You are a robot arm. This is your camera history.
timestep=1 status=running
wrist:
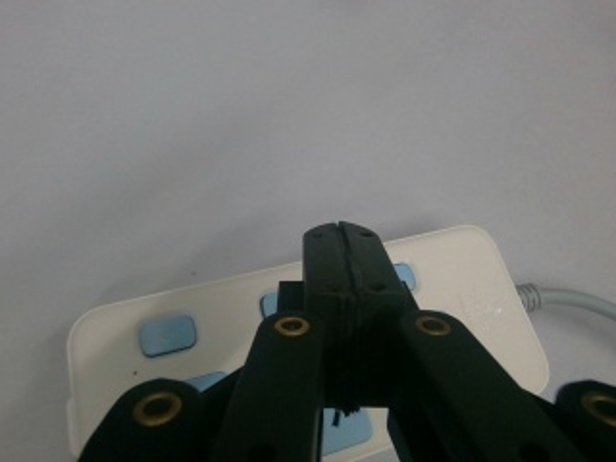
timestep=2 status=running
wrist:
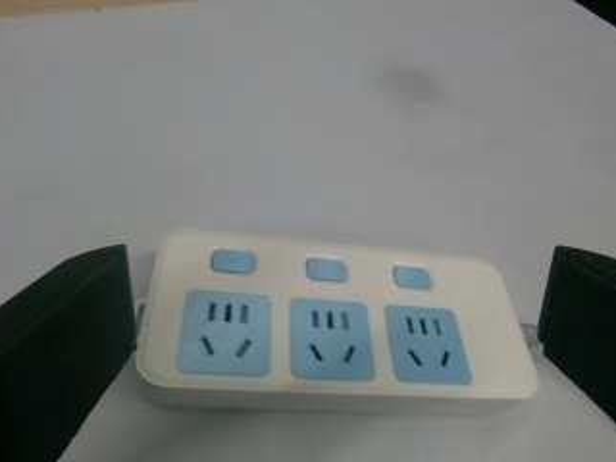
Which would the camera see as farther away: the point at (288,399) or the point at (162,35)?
The point at (162,35).

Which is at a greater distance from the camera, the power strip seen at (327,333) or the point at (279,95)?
The point at (279,95).

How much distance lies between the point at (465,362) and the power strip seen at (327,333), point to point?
6.0 cm.

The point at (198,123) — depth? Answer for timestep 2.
27.4 cm.

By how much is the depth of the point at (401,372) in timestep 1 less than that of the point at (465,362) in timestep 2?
11.1 cm.

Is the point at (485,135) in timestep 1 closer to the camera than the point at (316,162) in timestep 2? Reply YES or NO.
YES.

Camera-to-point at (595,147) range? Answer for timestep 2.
35.9 cm.

